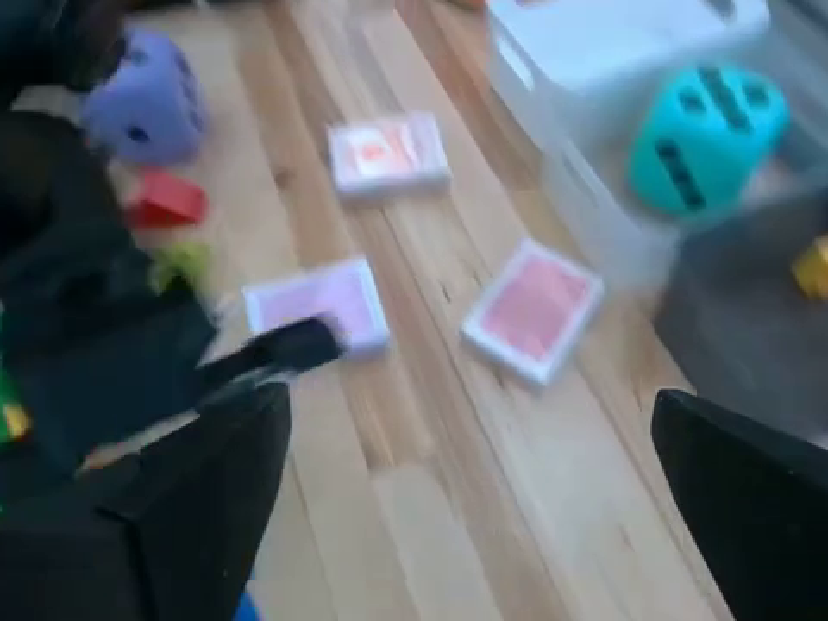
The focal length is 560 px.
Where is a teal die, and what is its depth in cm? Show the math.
Position in the image: (718, 119)
Endpoints: (651, 111), (758, 168)
Span in pixels = √((758 − 651)² + (168 − 111)²) = 121 px
Actual span ≈ 7.9 cm
Distance = focal length × actual span ÷ span in pixels = 560 × 7.9 ÷ 121 = 36.6 cm
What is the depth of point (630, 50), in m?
0.526
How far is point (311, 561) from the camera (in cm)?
33.2
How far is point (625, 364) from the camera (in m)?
0.385
